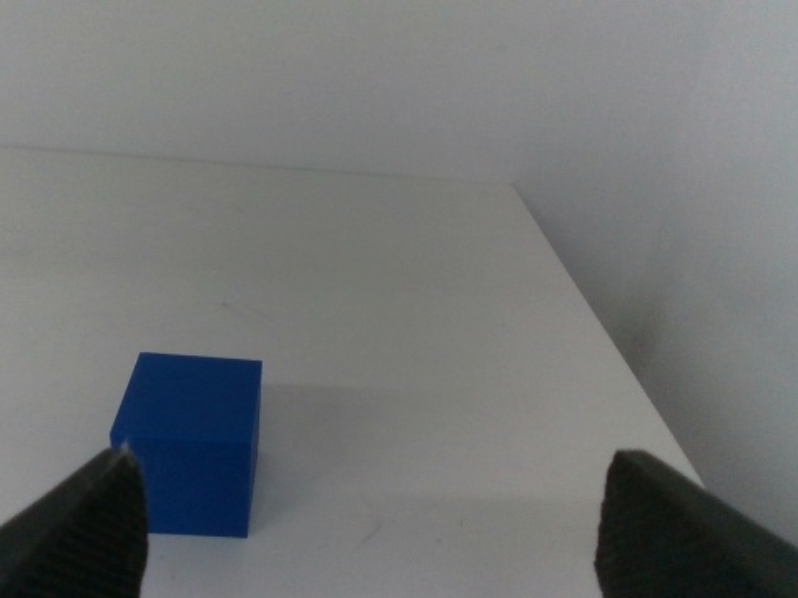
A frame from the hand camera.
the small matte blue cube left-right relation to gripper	left
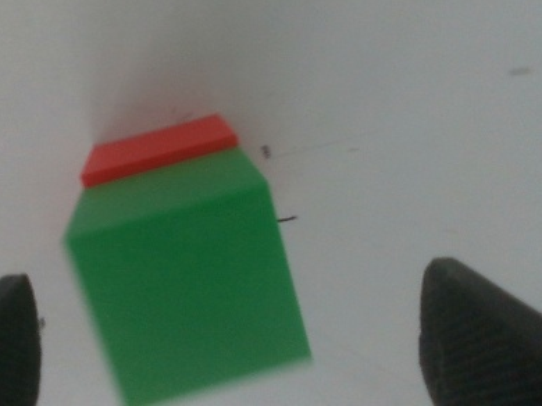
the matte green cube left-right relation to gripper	left
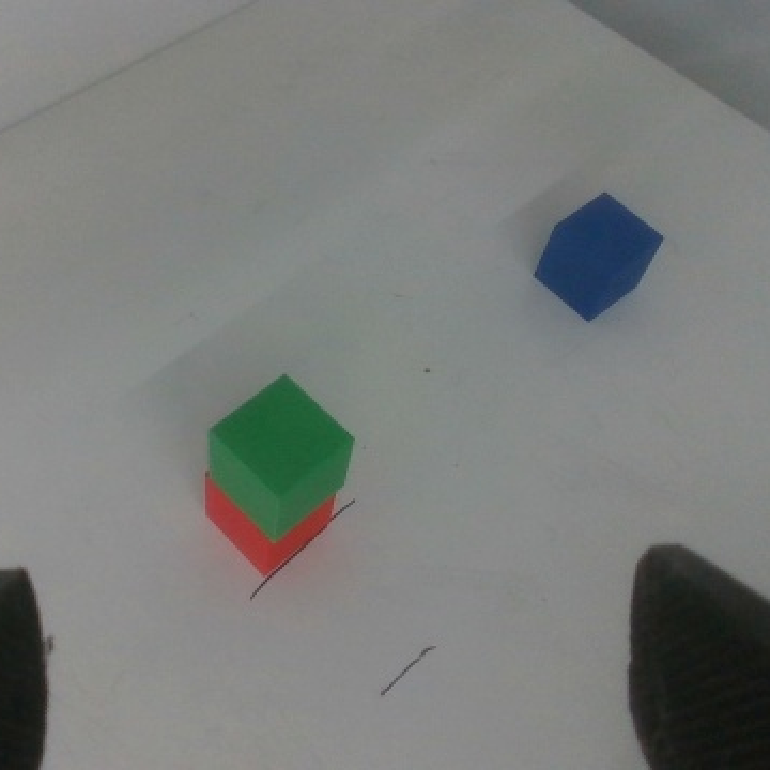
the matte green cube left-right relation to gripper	left
